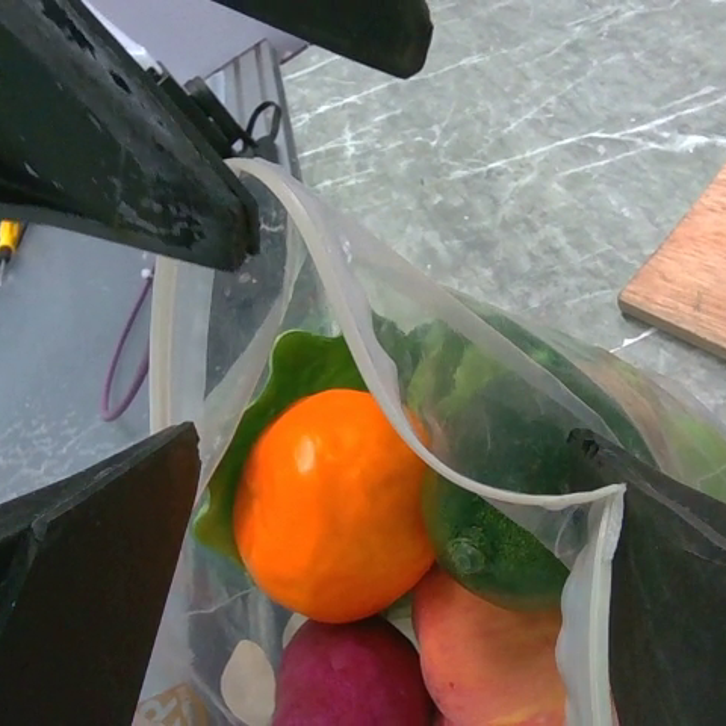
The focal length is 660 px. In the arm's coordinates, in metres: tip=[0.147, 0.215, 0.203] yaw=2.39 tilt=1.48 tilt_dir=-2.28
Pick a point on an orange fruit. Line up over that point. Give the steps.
Orange fruit: pixel (333, 501)
Where the gripper would land: (378, 442)
Gap right in the image ≈ -0.033 m
Gap up in the image ≈ 0.005 m (as if seen from straight overhead; perspective puts the point's pixel below the landing spot)
Image right, in the arm's axes = (cos(yaw), sin(yaw)) = (cos(2.39), sin(2.39)) = (-0.731, 0.683)
Image up, in the arm's axes = (-sin(yaw), cos(yaw)) = (-0.683, -0.731)
Move = gap right × image right + gap up × image up = -0.033 × (-0.731, 0.683) + 0.005 × (-0.683, -0.731) = (0.021, -0.026) m
New position = tip + move = (0.147, 0.215) + (0.021, -0.026) = (0.168, 0.189) m
Length of the move = √(0.021² + (-0.026)²) = 0.033 m
Already lined up (within 0.02 m)? 0.033 ≥ 0.02, so no
